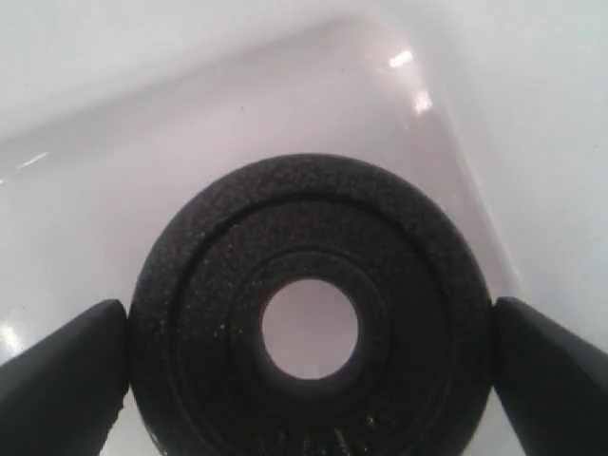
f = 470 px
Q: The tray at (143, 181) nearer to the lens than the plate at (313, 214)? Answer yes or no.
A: no
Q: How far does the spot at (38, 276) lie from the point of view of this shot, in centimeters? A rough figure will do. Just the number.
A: 16
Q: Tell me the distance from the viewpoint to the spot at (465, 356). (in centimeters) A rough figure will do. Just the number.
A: 11
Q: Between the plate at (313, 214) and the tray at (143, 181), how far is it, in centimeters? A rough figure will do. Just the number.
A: 8
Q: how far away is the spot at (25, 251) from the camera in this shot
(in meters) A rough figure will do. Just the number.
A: 0.16
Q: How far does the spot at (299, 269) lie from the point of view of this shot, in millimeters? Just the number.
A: 114
